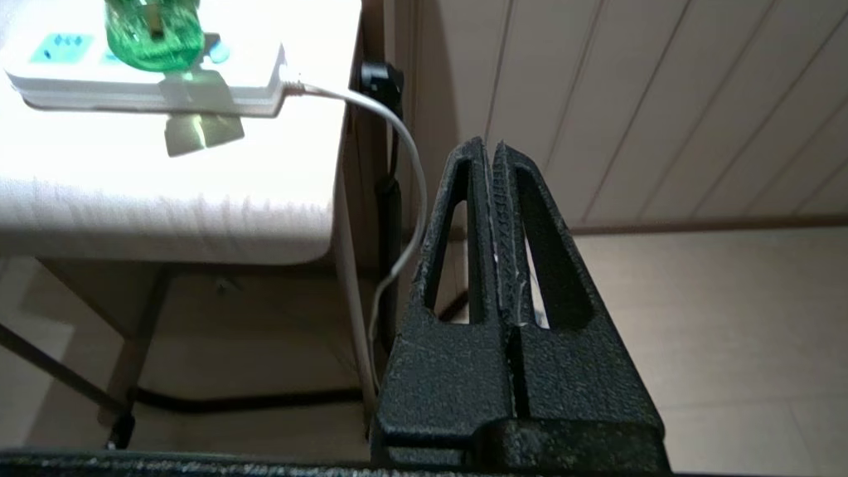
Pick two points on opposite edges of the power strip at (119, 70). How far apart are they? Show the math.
True span ~ 17.1 cm
Endpoints: (7, 67), (279, 76)
Apparent span = sqrt((279 - 7)**2 + (76 - 67)**2) = 272 px
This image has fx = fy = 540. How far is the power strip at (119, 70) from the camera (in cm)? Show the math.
Depth = focal length * true span / apparent span = 540 * 17.1 / 272 = 33.9 cm
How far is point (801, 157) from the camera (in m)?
0.98
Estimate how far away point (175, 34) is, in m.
0.30
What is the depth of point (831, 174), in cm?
102.9
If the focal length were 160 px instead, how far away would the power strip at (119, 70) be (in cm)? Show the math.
Depth = focal length * true span / apparent span = 160 * 17.1 / 272 = 10.1 cm
